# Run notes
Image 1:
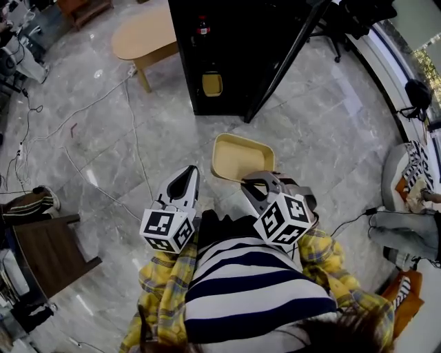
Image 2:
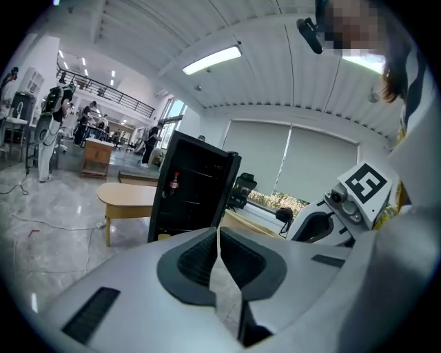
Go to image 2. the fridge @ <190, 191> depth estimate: 0.77 metres
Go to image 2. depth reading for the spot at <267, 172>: 2.40 metres
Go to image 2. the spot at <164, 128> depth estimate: 4.45 metres
